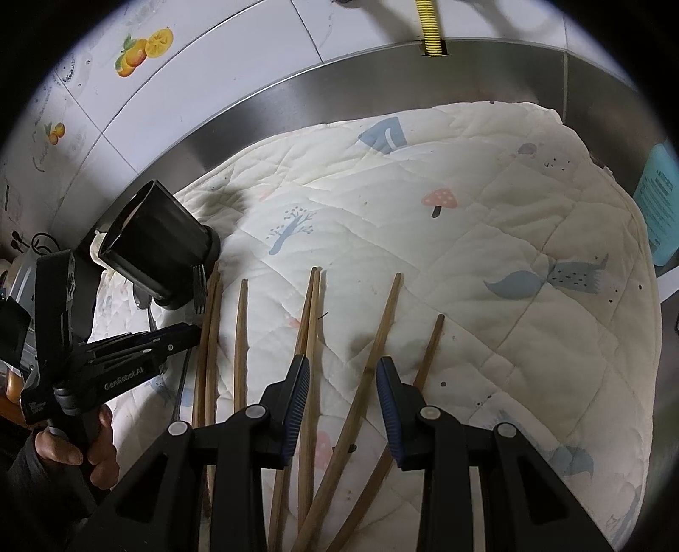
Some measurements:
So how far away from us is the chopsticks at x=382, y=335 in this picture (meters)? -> 0.158
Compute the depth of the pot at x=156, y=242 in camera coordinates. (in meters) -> 0.199
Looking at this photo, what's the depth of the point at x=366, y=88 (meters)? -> 0.215
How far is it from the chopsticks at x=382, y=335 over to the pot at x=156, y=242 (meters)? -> 0.217
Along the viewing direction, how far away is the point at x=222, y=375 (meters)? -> 0.189
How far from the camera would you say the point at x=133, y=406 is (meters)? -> 0.212
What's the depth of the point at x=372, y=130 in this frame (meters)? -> 0.230
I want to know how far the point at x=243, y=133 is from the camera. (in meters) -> 0.255
